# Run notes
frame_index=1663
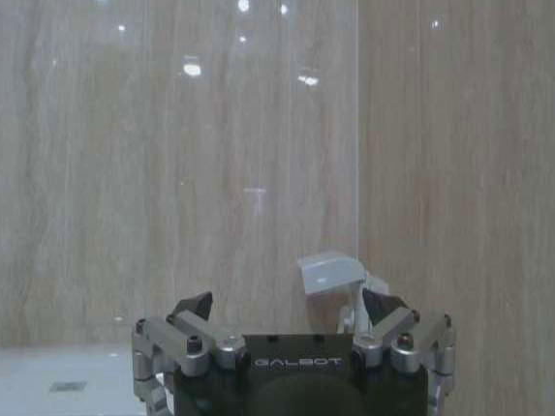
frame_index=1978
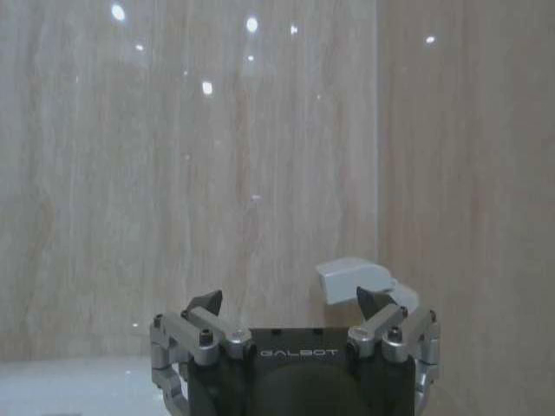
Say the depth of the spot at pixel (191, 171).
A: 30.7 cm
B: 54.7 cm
B: 54.7 cm
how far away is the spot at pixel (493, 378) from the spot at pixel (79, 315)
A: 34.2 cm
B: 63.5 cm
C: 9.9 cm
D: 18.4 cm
B: 63.5 cm
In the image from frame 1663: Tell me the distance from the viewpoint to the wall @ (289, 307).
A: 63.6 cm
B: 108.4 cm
A: 63.6 cm
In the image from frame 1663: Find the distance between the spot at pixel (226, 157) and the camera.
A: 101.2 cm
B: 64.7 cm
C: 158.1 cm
B: 64.7 cm
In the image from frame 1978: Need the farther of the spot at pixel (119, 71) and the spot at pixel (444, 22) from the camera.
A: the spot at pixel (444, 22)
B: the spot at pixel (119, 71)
B: the spot at pixel (119, 71)
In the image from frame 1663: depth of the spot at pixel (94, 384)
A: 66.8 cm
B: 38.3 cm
B: 38.3 cm
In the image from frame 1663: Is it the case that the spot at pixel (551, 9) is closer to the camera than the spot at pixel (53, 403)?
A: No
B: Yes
B: Yes
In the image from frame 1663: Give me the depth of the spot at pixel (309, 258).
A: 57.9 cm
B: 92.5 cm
A: 57.9 cm
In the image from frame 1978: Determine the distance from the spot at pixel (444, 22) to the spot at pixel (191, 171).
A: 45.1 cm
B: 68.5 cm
A: 45.1 cm
